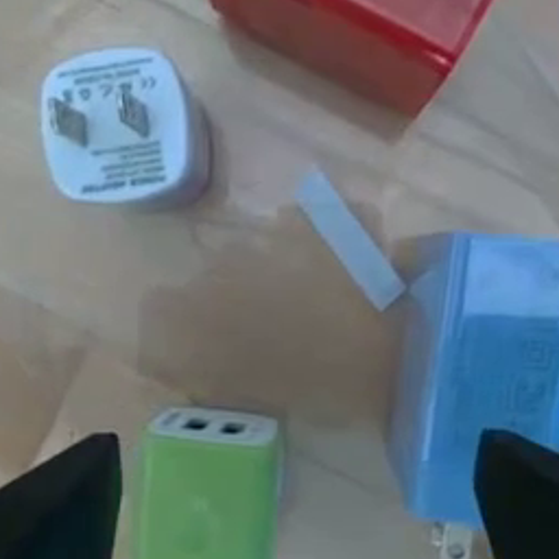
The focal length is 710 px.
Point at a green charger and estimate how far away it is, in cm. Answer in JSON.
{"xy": [197, 509], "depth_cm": 15.4}
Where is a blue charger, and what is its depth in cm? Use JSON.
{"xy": [490, 381], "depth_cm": 13.1}
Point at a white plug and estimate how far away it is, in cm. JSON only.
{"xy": [116, 132], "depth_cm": 14.2}
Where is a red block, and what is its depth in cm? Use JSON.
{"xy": [352, 7], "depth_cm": 12.7}
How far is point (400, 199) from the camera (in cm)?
17.7
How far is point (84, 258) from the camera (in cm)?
18.7
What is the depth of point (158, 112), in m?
0.14
